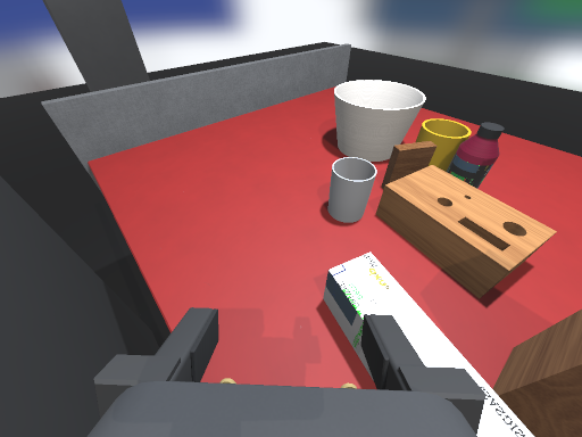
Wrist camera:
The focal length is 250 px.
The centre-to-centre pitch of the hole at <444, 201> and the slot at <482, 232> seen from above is 62 millimeters.
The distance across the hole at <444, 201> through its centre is 20 millimeters.
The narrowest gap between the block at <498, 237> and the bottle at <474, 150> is 31 millimeters.
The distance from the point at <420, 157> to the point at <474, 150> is 75 millimeters.
